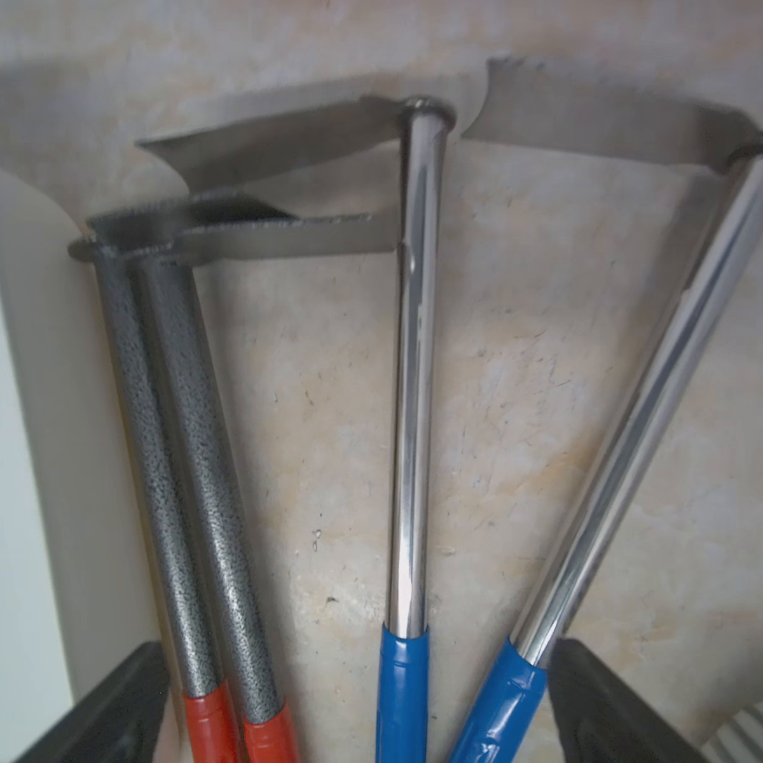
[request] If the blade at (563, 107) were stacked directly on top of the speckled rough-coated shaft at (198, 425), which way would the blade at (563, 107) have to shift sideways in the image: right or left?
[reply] left
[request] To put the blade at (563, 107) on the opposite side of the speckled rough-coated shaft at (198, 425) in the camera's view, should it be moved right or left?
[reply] left
